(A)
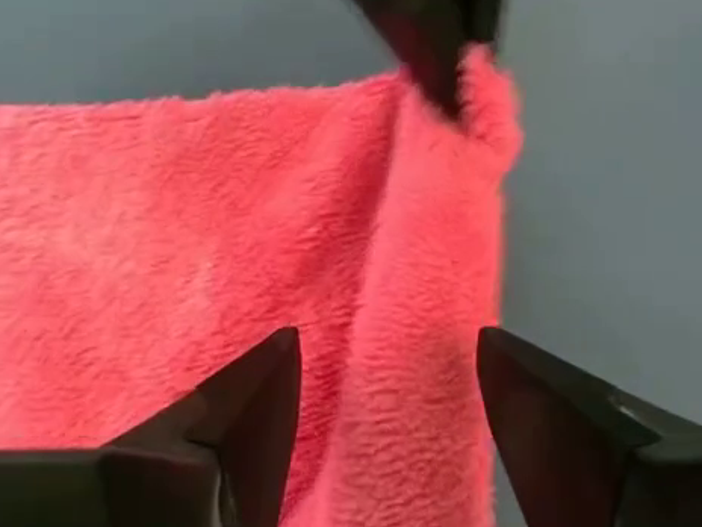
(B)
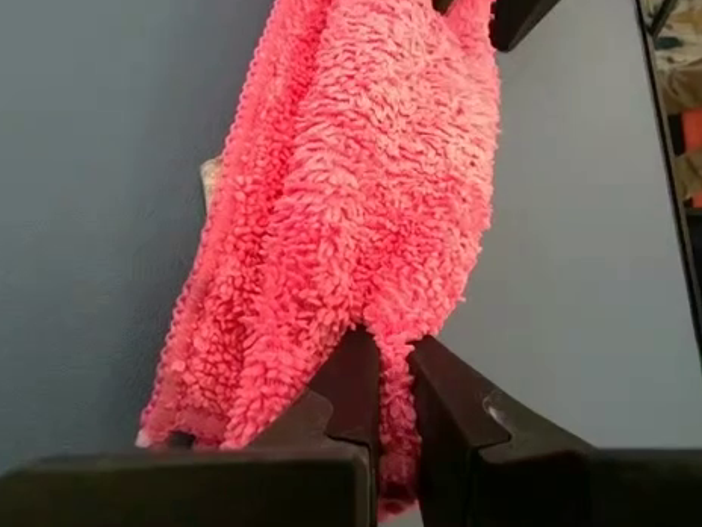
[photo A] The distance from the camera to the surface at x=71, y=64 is 201 mm.
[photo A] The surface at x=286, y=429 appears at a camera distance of 90 mm.
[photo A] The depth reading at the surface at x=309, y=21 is 216 mm.
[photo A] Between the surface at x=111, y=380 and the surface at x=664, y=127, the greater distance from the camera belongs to the surface at x=664, y=127.
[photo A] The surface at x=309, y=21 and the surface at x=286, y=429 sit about 186 mm from each other.
